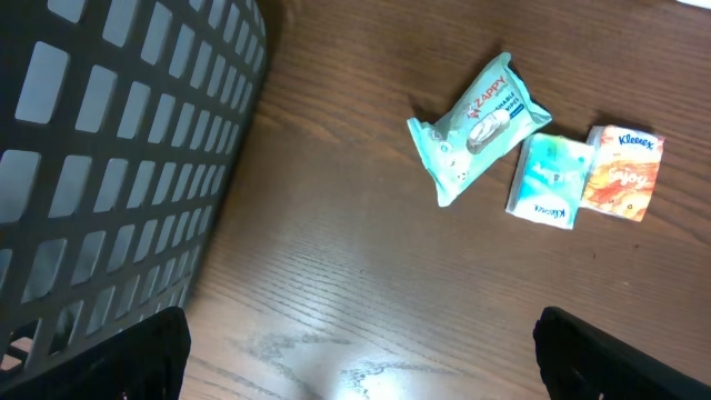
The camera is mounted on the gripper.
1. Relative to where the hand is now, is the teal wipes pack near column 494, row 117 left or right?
right
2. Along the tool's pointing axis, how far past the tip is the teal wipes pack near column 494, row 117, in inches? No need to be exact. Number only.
9
